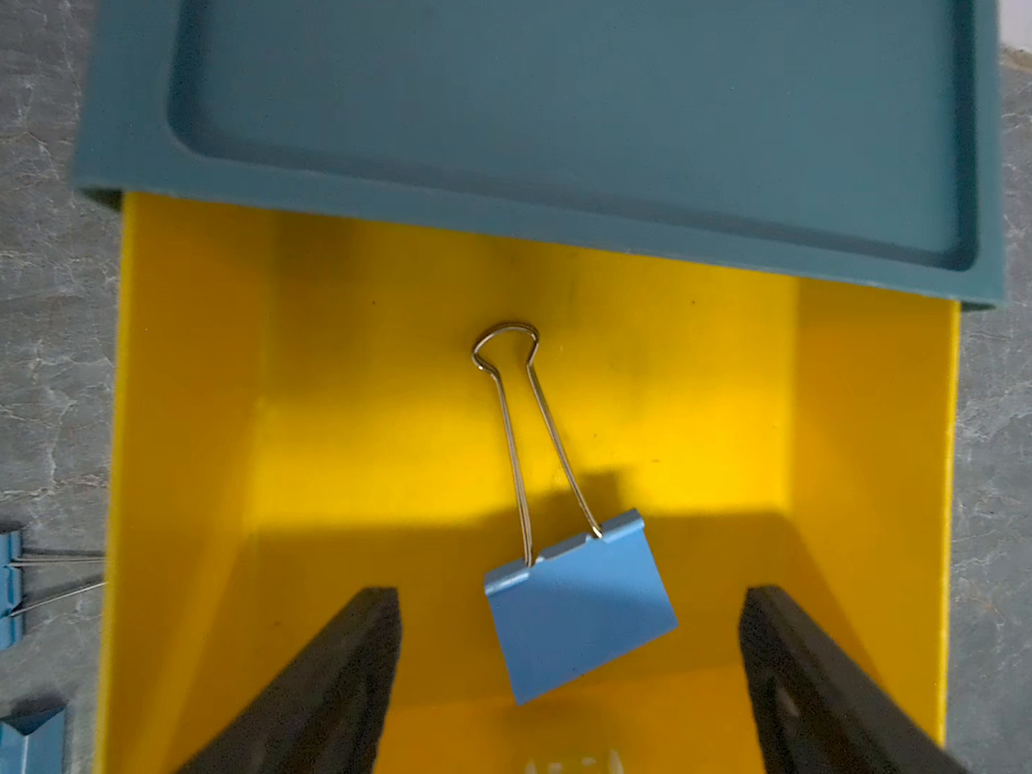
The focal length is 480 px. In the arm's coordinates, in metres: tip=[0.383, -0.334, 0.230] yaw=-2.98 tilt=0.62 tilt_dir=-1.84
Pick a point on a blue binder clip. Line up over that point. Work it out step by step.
Blue binder clip: at (583, 622)
Spot straight below the gripper: (512, 533)
Gap right in the picture: about 0.019 m
Gap up in the picture: about -0.022 m
Picture right, in the arm's axes = (cos(yaw), sin(yaw)) = (cos(-2.98), sin(-2.98)) = (-0.987, -0.161)
Picture up, in the arm's axes = (-sin(yaw), cos(yaw)) = (0.161, -0.987)
Move = gap right * picture right + gap up * picture up = 0.019 * (-0.987, -0.161) + (-0.022) * (0.161, -0.987) = (-0.022, 0.019) m
New position = tip + move = (0.383, -0.334) + (-0.022, 0.019) = (0.361, -0.315) m
Length of the move = sqrt((-0.022)^2 + 0.019^2) = 0.029 m
Lined up before the move (within 0.02 m)? 0.029 >= 0.02, so no
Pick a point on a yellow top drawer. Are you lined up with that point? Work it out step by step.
Yellow top drawer: at (182, 437)
Spot straight below the gripper: (512, 533)
Gap right in the picture: about -0.074 m
Gap up in the picture: about 0.031 m
Picture right, in the arm's axes = (cos(yaw), sin(yaw)) = (cos(-2.98), sin(-2.98)) = (-0.987, -0.161)
Picture up, in the arm's axes = (-sin(yaw), cos(yaw)) = (0.161, -0.987)
Move = gap right * picture right + gap up * picture up = -0.074 * (-0.987, -0.161) + 0.031 * (0.161, -0.987) = (0.078, -0.019) m
New position = tip + move = (0.383, -0.334) + (0.078, -0.019) = (0.461, -0.353) m
Length of the move = sqrt(0.078^2 + (-0.019)^2) = 0.080 m
Lined up (within 0.02 m)? 0.080 >= 0.02, so no
